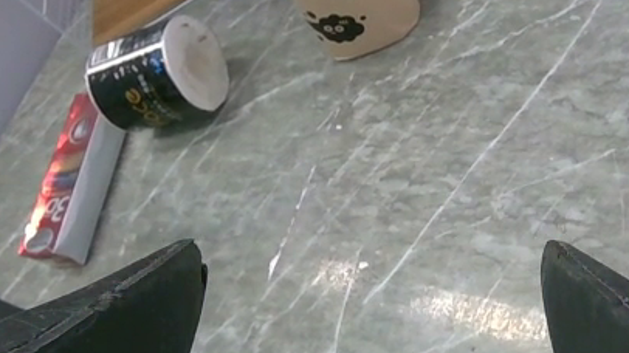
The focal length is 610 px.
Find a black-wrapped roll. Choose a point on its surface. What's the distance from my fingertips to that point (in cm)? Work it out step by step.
Where the fingertips would meet: at (369, 256), depth ~ 14.9 cm
Black-wrapped roll: at (157, 76), depth ~ 57.4 cm
Forward = object depth - fingertip depth = 57.4 - 14.9 = 42.5 cm
Right of the fingertips ~ -21.6 cm
Down from the fingertips ~ -11.7 cm
Straight-line distance = sqrt(forward**2 + right**2 + down**2) = sqrt(42.5**2 + (-21.6)**2 + (-11.7)**2) = 49.1 cm
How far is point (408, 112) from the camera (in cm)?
54.7
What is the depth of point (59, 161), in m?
0.651
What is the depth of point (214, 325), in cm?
52.9
